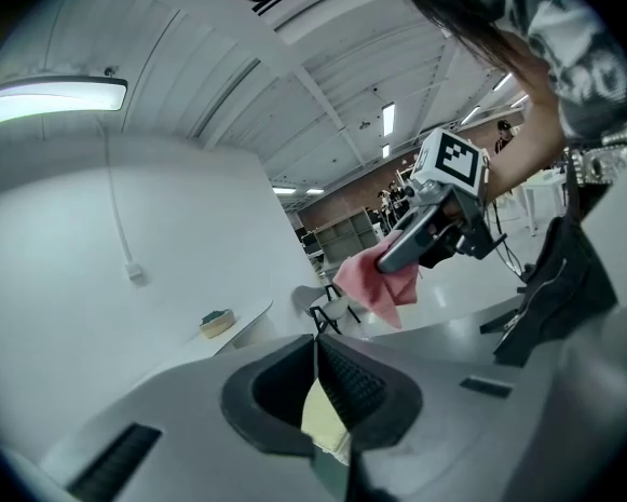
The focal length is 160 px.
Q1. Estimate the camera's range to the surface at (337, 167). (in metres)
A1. It's roughly 4.37m from the lens.

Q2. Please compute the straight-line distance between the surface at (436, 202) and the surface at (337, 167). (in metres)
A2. The distance is about 4.86m.

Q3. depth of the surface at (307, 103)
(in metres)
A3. 1.71m or so.

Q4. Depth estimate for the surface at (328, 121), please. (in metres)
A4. Looks like 2.24m.

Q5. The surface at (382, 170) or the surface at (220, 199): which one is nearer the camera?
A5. The surface at (220, 199).

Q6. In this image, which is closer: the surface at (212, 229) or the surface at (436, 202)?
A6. The surface at (436, 202) is closer to the camera.

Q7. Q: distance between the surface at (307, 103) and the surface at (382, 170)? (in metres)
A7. I'd say 3.56m.

